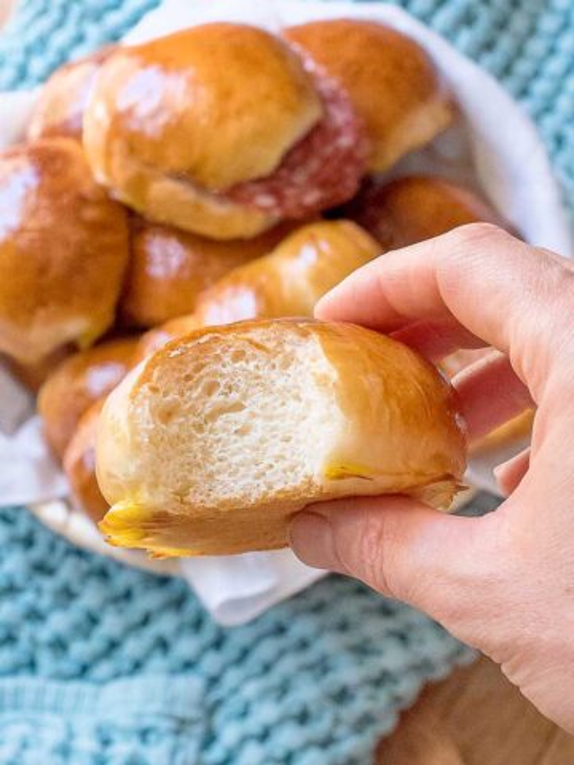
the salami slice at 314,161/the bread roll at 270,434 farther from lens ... The salami slice
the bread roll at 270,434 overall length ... 7.9 centimeters
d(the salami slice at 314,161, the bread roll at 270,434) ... 17.7 centimeters
